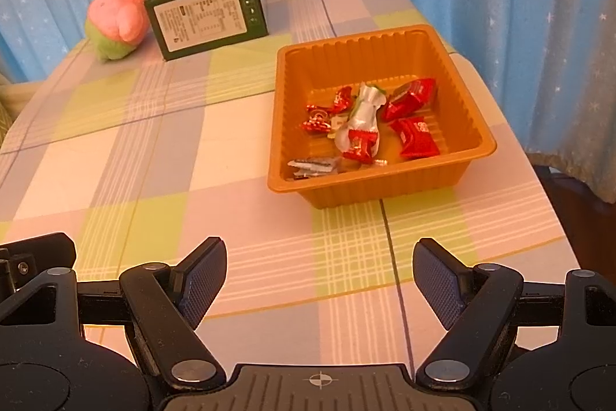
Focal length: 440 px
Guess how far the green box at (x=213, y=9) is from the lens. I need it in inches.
28.9 in

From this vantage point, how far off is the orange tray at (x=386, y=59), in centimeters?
59.8 cm

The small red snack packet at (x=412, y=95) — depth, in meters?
0.508 m

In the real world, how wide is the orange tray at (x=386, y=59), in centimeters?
21.7 cm

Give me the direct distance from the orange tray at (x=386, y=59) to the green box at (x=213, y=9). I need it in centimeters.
33.5 cm

